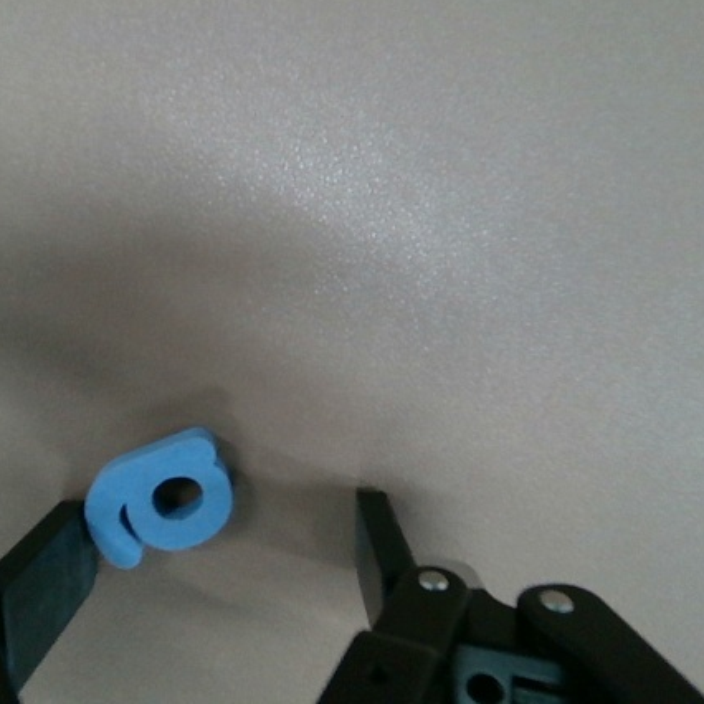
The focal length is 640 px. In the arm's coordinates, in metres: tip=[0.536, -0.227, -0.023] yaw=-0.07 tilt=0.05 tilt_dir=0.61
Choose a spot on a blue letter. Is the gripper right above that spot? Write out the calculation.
Blue letter: pixel (161, 498)
Where the gripper would land: (222, 542)
Error right in the picture ≈ -0.012 m
Error up in the picture ≈ 0.019 m
Picture right, in the arm's axes = (cos(yaw), sin(yaw)) = (cos(-0.07), sin(-0.07)) = (0.998, -0.070)
Picture up, in the arm's axes = (-sin(yaw), cos(yaw)) = (0.070, 0.998)
Move = error right × picture right + error up × picture up = -0.012 × (0.998, -0.070) + 0.019 × (0.070, 0.998) = (-0.011, 0.020) m
Goal = tip + move = (0.536, -0.227) + (-0.011, 0.020) = (0.525, -0.207) m
Length of the move = √((-0.011)² + 0.020²) = 0.023 m
Lined up (within 0.02 m)? 0.023 ≥ 0.02, so no
